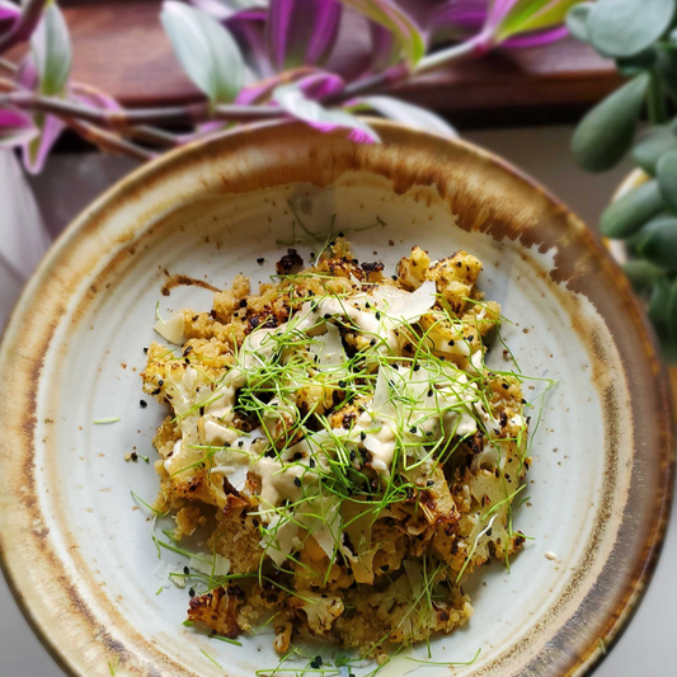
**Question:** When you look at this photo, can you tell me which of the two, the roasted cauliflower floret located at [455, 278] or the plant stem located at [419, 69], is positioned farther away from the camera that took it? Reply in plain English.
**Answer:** Of the roasted cauliflower floret located at [455, 278] and the plant stem located at [419, 69], the one sitting further away is the plant stem.

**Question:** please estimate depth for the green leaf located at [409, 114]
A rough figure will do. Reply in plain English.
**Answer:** The range from the camera to the green leaf located at [409, 114] is 416mm.

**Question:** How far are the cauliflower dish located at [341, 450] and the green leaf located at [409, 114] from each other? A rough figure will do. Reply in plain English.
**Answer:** The distance from the cauliflower dish located at [341, 450] to the green leaf located at [409, 114] is 153mm.

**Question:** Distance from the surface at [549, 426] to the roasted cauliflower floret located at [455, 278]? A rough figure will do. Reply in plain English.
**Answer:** Measured point to point, the roasted cauliflower floret located at [455, 278] and the surface at [549, 426] are 65mm apart.

